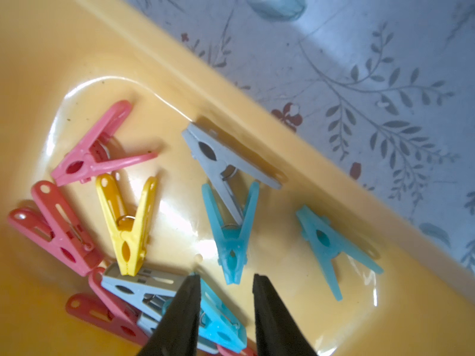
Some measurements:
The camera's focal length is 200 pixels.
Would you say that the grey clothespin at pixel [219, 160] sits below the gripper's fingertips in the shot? no
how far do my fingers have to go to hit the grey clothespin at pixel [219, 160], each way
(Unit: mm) left 4 millimetres; up 50 millimetres; forward 29 millimetres
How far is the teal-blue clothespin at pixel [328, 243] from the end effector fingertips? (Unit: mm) approx. 59 millimetres
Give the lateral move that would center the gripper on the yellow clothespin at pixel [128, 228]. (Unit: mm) left 56 millimetres
